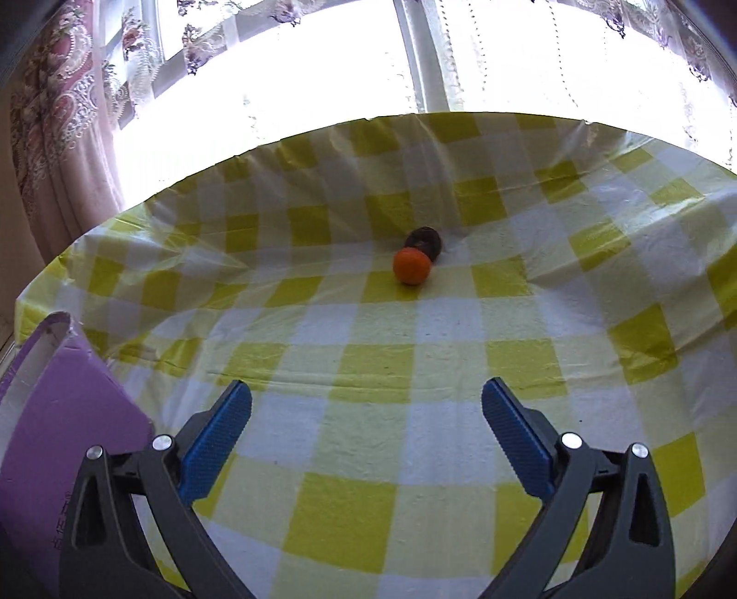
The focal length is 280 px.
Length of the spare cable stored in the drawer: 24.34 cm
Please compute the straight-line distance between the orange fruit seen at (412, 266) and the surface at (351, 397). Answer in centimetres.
Close to 13.9 centimetres.
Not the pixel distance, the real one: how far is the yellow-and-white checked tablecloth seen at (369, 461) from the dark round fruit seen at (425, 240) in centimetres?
approx 23.5 centimetres
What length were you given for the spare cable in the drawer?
24.34 cm
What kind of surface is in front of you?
A surface covered with a checked tablecloth
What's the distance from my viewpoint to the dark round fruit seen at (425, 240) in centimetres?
That's 30.7 centimetres.
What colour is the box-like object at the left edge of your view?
It is purple.
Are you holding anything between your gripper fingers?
No, there is nothing between my gripper fingers.
